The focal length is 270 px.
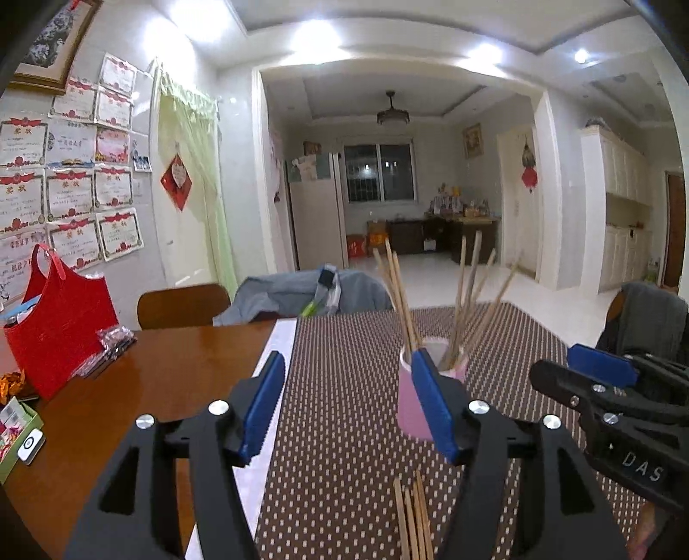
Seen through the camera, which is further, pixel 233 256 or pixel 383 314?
pixel 233 256

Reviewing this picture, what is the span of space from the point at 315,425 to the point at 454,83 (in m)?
4.047

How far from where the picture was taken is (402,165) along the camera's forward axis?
459.6 cm

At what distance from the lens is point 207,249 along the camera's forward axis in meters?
2.226

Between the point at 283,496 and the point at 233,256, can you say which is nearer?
the point at 283,496

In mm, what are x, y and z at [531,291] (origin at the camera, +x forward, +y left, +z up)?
(2452, -2089, -42)

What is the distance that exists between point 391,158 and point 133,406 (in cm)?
515.9

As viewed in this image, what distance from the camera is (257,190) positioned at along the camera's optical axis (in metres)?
2.534

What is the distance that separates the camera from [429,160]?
450.5cm

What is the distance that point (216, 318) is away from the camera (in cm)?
76.0

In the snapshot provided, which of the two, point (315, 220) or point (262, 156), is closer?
point (262, 156)

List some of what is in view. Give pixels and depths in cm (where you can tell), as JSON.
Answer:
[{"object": "small plastic packet", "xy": [114, 338]}, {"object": "wooden table", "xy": [151, 379], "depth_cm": 43.5}, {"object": "loose chopsticks", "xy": [411, 517]}, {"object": "green box", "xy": [17, 435]}, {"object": "cup", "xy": [409, 405], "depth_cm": 28.9}, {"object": "red bag", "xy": [56, 328]}]

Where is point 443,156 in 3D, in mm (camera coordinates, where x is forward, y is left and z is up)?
(4444, -1885, 2549)

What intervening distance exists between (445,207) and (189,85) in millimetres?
4402

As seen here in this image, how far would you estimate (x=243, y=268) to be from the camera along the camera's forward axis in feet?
9.092

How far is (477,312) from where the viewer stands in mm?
600

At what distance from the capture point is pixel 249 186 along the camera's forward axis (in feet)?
8.285

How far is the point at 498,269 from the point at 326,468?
386.4cm
